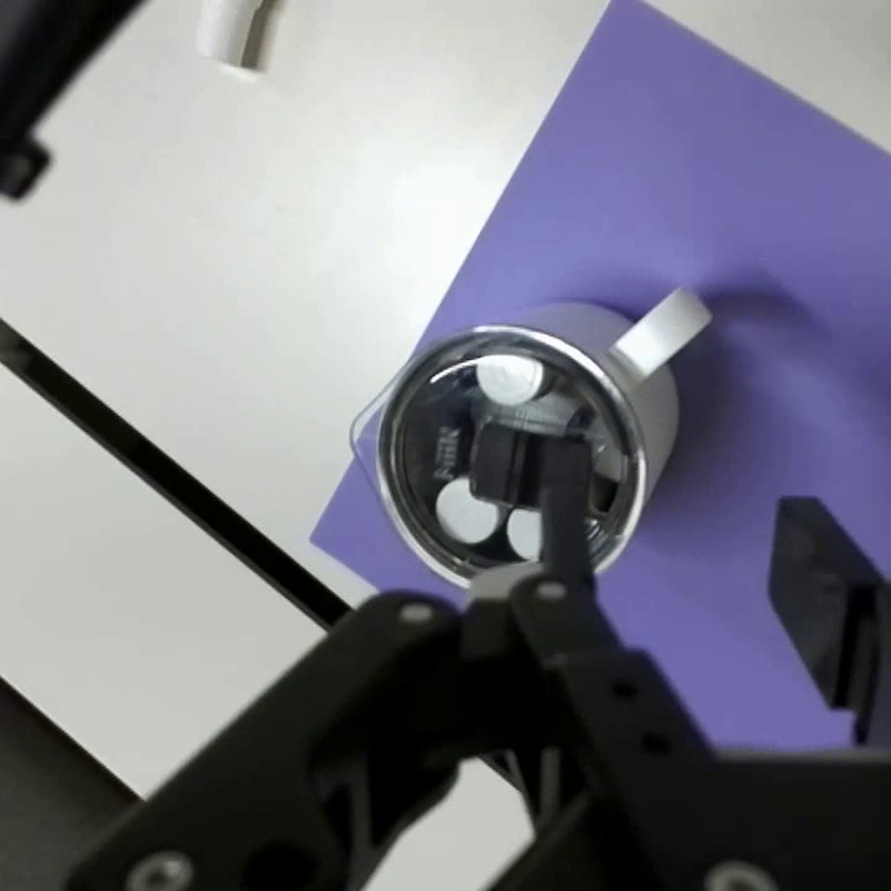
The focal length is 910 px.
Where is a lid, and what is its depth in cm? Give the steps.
Position in the image: (500, 391)
Endpoints: (377, 467), (632, 438)
Size in pixels = sqrt((632 - 377)**2 + (467 - 438)**2) = 257 px
True size ~ 8.0 cm
Depth = focal length * true size / size in pixels = 910 * 8.0 / 257 = 28.3 cm
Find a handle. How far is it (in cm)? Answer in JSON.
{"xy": [677, 319], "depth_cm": 28.6}
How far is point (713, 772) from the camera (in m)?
0.084
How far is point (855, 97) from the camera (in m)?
0.314
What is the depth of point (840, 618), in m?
0.136
